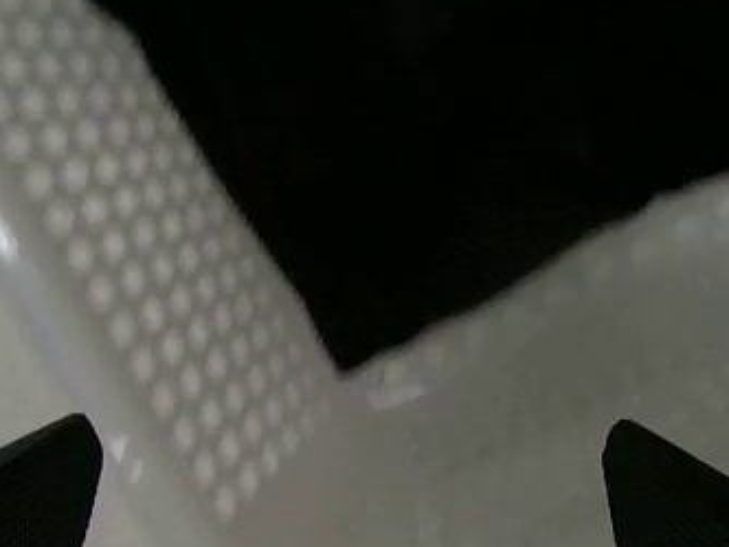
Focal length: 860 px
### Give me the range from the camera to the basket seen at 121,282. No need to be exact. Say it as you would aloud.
Two hundred twenty-seven millimetres

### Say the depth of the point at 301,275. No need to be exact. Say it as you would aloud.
Two hundred seventy-nine millimetres

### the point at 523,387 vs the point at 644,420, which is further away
The point at 523,387

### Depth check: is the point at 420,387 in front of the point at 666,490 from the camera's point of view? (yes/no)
No

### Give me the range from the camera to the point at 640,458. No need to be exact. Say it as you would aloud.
One hundred twenty-eight millimetres

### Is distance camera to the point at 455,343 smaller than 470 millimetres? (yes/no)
Yes

